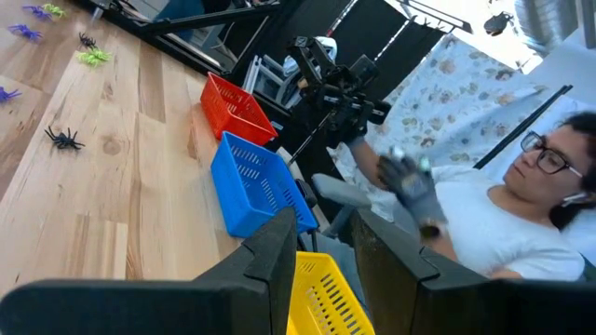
To line the gripper up with the black spider at (x=62, y=140), it needs to move 25.0 centimetres to the left.
The lateral correction needed for the blue basket at (x=255, y=184) is to the left.
Depth-wise, along the approach, the blue basket at (x=255, y=184) lies in front of the fingers by 35.0 centimetres.
